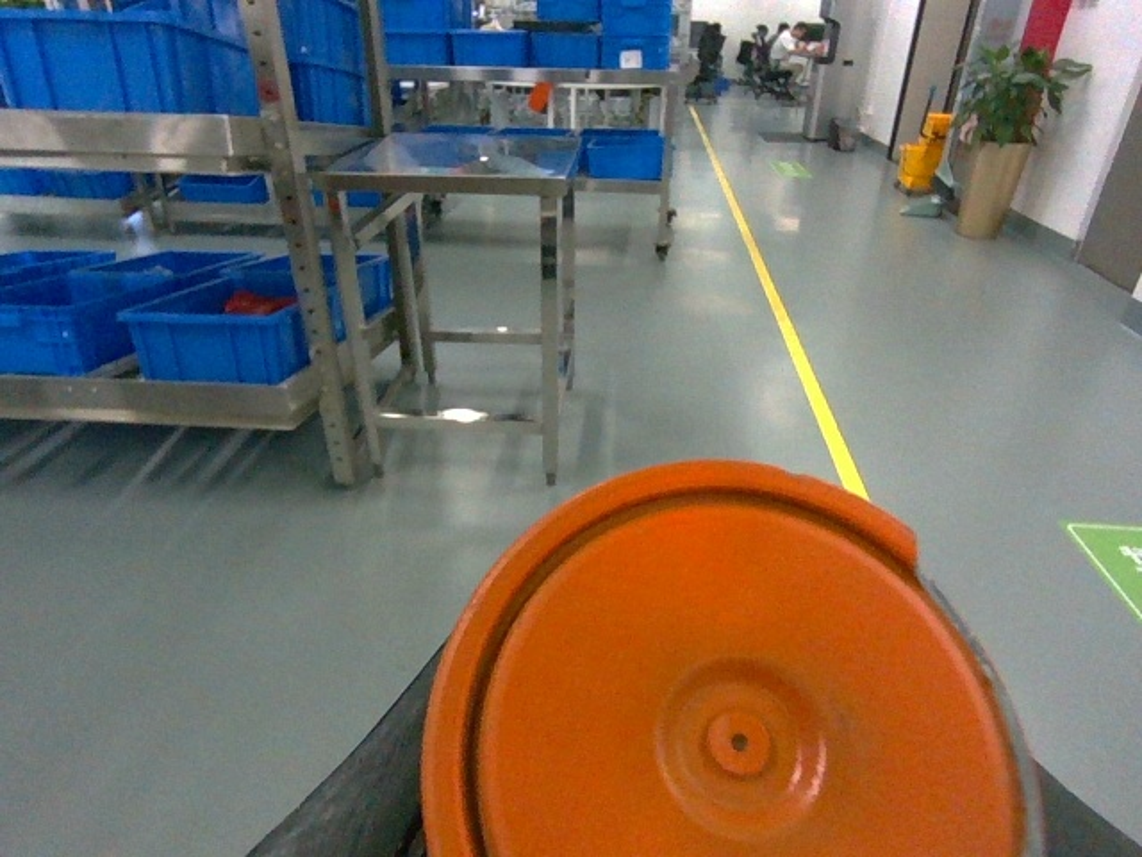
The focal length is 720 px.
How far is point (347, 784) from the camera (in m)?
0.071
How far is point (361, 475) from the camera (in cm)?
196.1
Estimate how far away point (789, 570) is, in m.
0.070
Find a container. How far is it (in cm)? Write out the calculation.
Pixel: (711, 661)
Edges: (441, 658), (985, 658)
Span in pixels = 985 - 441 = 544 px
Real span ≈ 5.3 cm
Depth = focal length × real span / span in pixels = 720 × 5.3 / 544 = 7.0 cm
